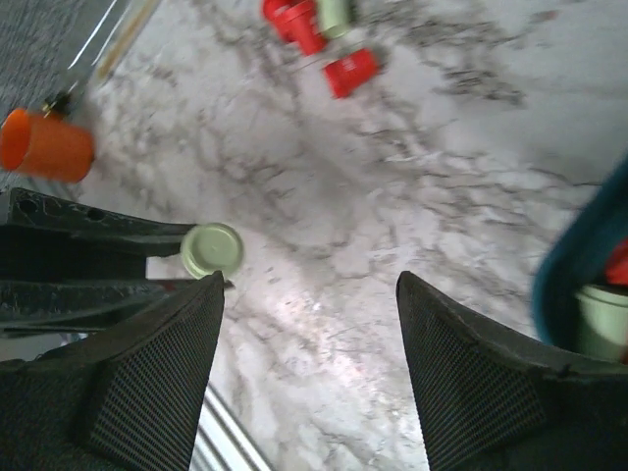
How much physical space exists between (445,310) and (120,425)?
0.08 metres

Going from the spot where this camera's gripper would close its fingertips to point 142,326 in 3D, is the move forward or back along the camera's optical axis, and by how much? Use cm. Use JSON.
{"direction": "back", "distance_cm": 5.7}

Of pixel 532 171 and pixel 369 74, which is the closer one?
pixel 532 171

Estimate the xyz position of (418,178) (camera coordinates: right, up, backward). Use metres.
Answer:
(0.085, 0.050, -0.321)

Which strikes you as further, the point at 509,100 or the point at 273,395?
the point at 273,395

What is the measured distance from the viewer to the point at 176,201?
46.0cm

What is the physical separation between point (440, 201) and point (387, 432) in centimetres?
19.4

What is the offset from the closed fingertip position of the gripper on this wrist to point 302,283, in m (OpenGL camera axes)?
(-0.007, -0.025, -0.217)

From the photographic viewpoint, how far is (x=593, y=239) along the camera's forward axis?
0.25 metres

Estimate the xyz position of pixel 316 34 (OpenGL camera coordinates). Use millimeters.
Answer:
(0, 188, -354)

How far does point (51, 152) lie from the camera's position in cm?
50.6

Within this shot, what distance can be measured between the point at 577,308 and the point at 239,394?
0.31 metres

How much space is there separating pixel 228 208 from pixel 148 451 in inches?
13.78

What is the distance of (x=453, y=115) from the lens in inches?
12.25

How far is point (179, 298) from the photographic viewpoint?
113 millimetres

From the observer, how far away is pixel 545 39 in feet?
0.93

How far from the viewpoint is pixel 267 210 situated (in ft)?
1.29

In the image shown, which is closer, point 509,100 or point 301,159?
point 509,100

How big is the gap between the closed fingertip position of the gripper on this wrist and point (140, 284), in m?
0.12

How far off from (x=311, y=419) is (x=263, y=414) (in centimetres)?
5.5

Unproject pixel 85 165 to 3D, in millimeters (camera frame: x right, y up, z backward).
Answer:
(-330, 104, -548)

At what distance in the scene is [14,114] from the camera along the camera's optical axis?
51.0 centimetres

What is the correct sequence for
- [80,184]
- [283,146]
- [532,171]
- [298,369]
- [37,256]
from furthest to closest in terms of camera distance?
1. [80,184]
2. [283,146]
3. [298,369]
4. [532,171]
5. [37,256]

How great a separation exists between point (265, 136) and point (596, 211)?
0.976 ft

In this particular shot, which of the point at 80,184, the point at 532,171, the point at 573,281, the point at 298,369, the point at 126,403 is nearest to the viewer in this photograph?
the point at 126,403

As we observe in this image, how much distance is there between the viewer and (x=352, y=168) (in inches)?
13.81

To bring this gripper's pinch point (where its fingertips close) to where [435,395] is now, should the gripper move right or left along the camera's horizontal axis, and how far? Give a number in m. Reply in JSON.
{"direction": "right", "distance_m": 0.038}
